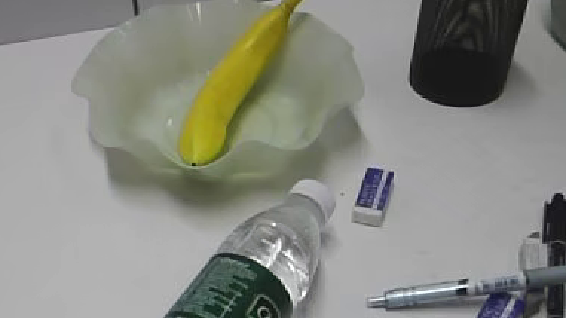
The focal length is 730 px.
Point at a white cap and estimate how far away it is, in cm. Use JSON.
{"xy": [312, 189], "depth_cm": 44.7}
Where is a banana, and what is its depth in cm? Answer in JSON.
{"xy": [229, 82], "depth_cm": 56.4}
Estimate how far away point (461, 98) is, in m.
0.593
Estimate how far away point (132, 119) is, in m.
0.586
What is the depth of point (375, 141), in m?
0.569
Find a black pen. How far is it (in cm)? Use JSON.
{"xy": [556, 211], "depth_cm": 49.3}
